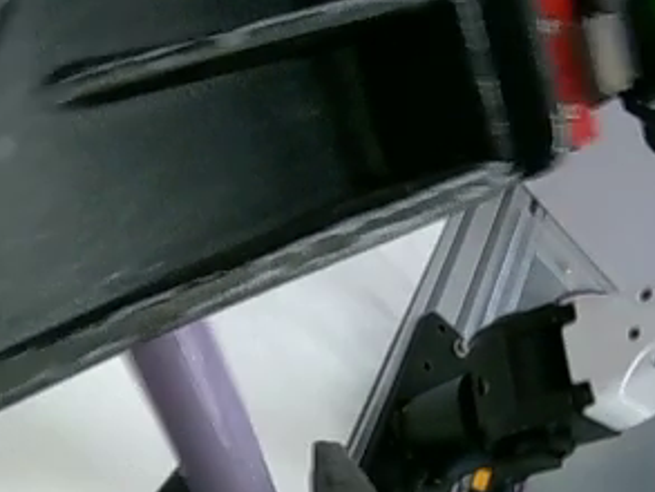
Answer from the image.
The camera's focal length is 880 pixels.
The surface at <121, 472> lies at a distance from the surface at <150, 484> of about 18 millimeters.
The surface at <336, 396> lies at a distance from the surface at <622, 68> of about 470 millimeters.
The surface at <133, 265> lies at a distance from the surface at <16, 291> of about 12 millimeters.
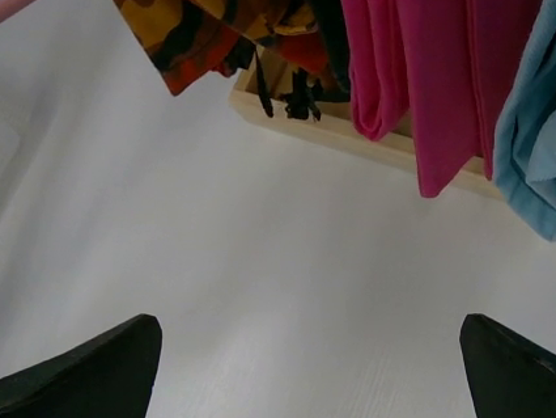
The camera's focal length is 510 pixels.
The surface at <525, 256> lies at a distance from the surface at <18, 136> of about 648 millimeters.
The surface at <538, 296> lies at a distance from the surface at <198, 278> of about 349 millimeters.
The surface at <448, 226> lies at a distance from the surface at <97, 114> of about 484 millimeters.
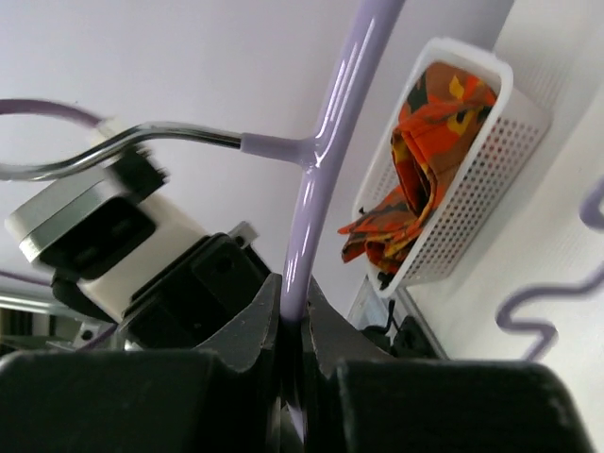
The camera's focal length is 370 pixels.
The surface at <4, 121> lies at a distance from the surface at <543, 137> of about 830 millimeters.
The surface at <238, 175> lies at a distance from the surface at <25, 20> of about 405 millimeters.
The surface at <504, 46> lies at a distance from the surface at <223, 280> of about 608 millimeters.
